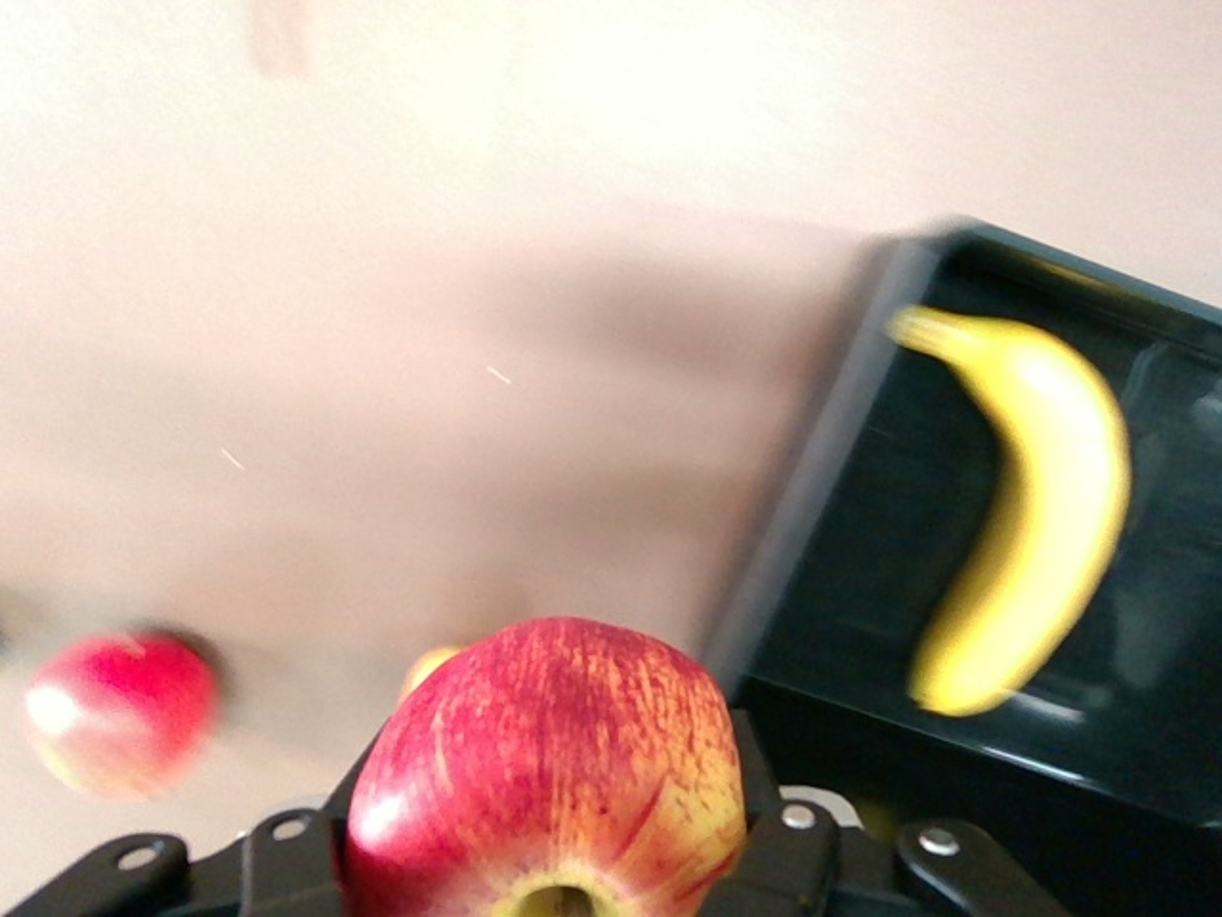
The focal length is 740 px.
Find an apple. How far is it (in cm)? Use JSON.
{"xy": [547, 765], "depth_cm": 10.4}
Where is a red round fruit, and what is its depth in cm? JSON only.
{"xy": [121, 709], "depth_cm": 35.8}
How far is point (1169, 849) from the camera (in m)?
0.36
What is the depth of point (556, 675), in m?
0.12
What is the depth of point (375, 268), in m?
0.32
